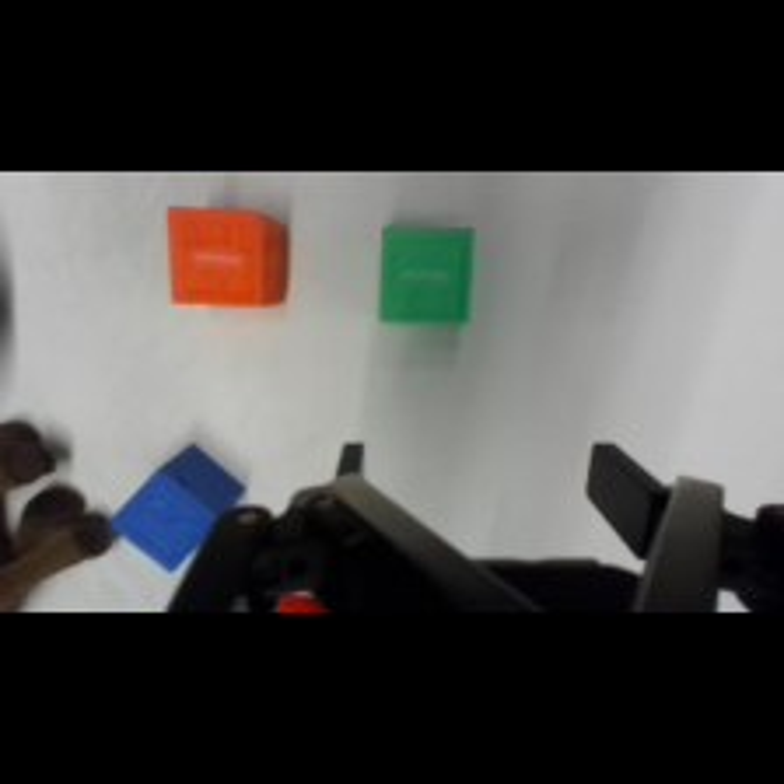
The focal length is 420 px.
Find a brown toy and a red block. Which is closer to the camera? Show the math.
Brown toy: at (40, 509), depth ≈ 31.0 cm
Red block: at (225, 257), depth ≈ 24.6 cm
Comparison: 24.6 < 31.0
Closer: red block
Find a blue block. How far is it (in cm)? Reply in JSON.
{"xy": [176, 505], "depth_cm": 28.3}
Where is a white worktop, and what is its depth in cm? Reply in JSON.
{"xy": [579, 351], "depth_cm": 31.1}
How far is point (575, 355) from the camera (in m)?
0.311
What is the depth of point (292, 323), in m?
0.304
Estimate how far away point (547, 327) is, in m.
0.307
